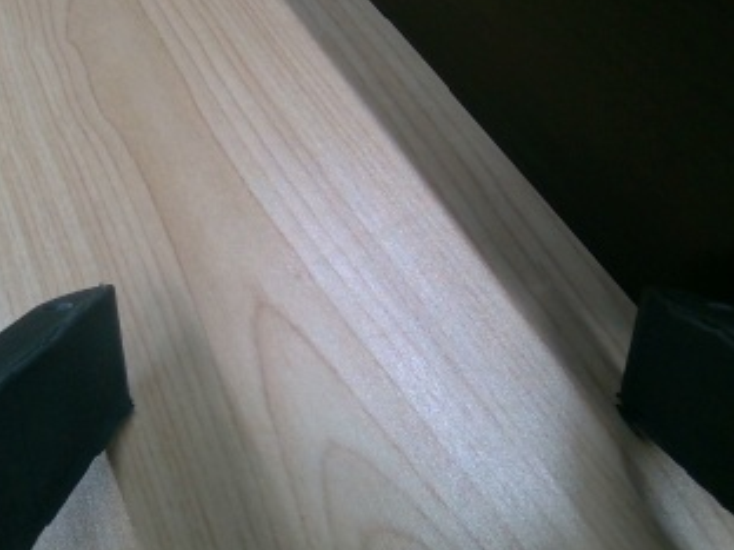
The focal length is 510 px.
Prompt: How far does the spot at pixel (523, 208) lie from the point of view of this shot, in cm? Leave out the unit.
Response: 12

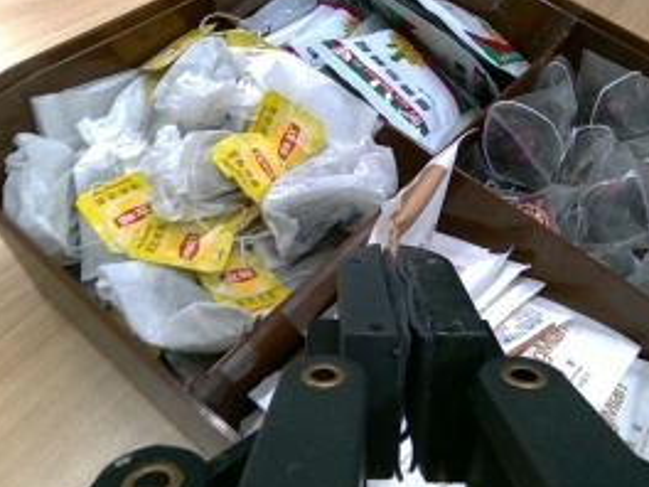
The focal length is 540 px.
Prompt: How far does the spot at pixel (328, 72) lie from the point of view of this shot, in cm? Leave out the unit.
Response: 23

